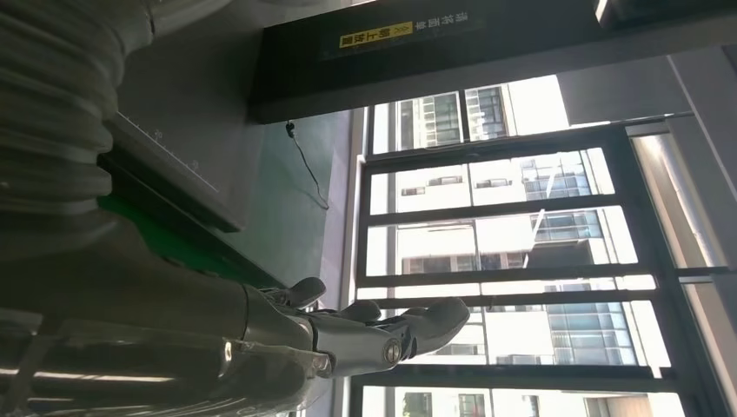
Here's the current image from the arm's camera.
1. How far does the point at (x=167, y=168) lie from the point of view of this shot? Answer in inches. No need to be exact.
11
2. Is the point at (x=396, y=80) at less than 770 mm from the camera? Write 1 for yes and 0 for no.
1
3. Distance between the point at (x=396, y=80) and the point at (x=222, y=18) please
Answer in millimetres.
185
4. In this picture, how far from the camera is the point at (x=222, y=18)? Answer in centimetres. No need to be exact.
37
